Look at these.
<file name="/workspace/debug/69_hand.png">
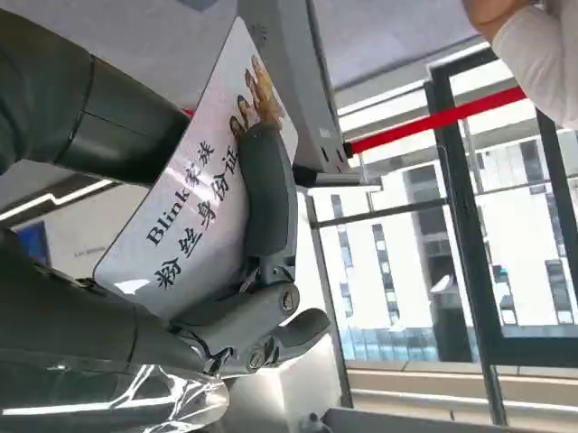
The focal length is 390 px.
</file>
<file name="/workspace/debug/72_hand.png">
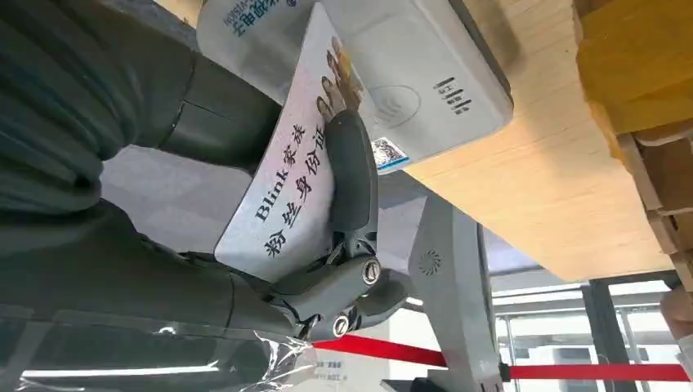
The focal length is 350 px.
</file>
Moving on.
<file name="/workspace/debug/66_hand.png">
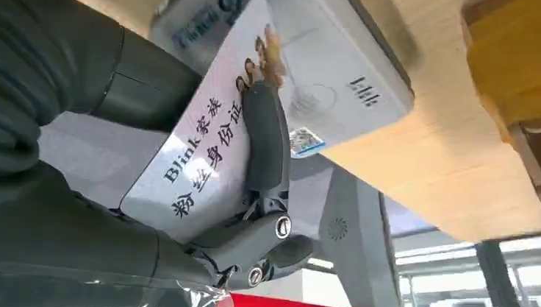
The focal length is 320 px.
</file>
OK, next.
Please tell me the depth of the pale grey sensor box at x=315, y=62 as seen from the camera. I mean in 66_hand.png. About 0.14 metres
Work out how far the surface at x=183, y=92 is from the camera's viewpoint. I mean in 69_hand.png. About 2.60 metres
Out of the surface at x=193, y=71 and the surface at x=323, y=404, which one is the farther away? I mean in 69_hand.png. The surface at x=323, y=404
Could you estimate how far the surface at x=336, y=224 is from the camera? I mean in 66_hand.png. About 1.26 metres
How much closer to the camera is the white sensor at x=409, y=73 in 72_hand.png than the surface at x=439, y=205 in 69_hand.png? 3.00 metres
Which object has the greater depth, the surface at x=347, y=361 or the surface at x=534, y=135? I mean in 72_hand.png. The surface at x=347, y=361
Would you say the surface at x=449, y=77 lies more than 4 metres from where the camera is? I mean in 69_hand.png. No
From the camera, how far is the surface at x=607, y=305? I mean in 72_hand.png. About 2.64 metres
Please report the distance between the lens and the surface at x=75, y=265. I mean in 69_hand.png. About 3.49 metres
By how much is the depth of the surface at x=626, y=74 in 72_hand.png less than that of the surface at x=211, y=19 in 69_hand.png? 1.74 metres
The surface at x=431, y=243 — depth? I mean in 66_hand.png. About 2.91 metres
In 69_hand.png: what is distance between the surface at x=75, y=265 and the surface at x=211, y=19 About 2.69 metres
